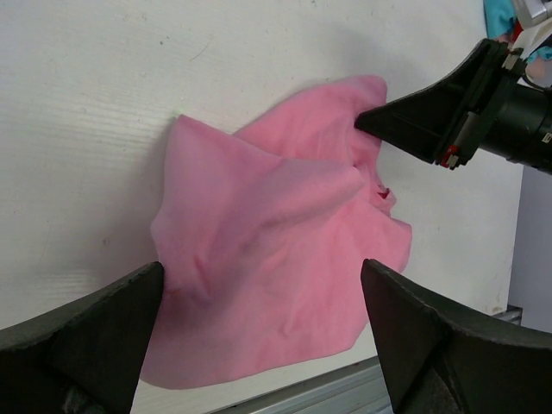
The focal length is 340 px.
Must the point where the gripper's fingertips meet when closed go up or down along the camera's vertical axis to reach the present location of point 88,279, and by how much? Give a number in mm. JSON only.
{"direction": "down", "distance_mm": 22}

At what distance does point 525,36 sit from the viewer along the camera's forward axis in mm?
250

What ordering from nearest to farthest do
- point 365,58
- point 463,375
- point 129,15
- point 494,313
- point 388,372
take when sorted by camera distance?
point 463,375 → point 388,372 → point 129,15 → point 365,58 → point 494,313

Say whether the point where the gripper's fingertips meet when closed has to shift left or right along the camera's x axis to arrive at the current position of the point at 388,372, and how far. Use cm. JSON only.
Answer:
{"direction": "right", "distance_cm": 4.5}

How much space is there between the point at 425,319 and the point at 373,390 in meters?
0.39

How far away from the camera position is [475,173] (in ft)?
1.77

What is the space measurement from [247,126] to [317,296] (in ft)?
0.49

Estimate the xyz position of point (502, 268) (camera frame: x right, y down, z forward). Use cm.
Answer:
(42.6, 11.4, 64.2)

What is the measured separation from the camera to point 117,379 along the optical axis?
0.10m

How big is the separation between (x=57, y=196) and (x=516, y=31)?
25.59 inches

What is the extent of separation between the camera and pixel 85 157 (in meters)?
0.21

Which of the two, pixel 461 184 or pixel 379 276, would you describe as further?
pixel 461 184

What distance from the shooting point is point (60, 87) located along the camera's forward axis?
203mm

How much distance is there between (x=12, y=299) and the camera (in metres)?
0.20

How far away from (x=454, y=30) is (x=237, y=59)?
1.201 feet

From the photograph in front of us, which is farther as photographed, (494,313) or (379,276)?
(494,313)

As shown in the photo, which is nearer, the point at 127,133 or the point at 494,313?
the point at 127,133

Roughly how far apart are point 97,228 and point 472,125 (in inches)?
11.39

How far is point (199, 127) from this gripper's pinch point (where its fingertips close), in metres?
0.13

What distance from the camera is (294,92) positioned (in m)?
0.31

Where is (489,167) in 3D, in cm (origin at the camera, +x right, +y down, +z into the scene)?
(35.6, -7.2, 57.1)

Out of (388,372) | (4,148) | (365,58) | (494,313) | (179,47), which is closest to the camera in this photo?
(388,372)

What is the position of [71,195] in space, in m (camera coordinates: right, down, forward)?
(-0.133, -0.009, 0.210)

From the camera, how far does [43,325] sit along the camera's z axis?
8.1cm

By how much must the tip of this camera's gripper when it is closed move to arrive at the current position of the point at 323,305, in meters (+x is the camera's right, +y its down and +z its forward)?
(0.041, 0.052, 0.119)

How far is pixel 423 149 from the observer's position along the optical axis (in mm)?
300

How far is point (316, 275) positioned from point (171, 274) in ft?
0.41
